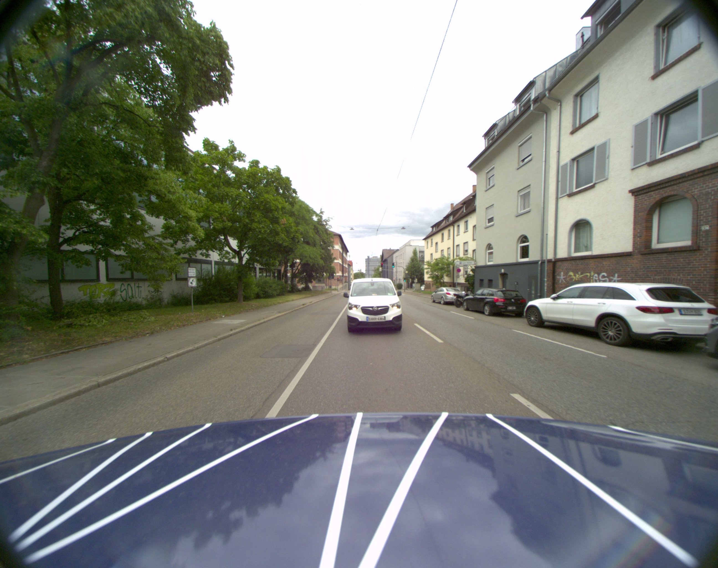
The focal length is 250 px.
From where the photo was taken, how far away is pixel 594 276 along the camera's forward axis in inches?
448

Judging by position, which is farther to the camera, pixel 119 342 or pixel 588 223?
pixel 588 223

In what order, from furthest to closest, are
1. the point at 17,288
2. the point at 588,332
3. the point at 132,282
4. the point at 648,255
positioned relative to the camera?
1. the point at 132,282
2. the point at 648,255
3. the point at 588,332
4. the point at 17,288

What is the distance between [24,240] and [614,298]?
13.1 meters

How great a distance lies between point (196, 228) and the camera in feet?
29.2

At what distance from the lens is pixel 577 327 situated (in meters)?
7.56

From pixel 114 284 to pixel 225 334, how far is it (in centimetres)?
916

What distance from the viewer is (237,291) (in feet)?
52.1

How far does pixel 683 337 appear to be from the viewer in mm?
5541

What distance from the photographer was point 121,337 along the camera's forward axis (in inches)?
282

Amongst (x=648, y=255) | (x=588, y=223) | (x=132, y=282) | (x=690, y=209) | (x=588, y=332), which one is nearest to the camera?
(x=588, y=332)

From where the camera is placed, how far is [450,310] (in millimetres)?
16271

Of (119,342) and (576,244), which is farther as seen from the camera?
(576,244)

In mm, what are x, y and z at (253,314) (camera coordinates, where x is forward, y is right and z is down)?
(13502, -5741, 1504)

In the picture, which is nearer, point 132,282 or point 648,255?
point 648,255

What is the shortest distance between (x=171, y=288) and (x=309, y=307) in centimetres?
891

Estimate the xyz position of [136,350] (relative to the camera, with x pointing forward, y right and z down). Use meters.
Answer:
(6.30, -5.60, 1.60)

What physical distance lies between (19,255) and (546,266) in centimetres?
2007

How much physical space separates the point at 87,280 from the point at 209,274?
5776 millimetres

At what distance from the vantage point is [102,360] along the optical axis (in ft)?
18.1

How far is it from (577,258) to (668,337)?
26.5 ft

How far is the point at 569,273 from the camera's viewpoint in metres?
12.8

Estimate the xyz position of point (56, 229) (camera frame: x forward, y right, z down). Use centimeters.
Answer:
(802, -966, -182)
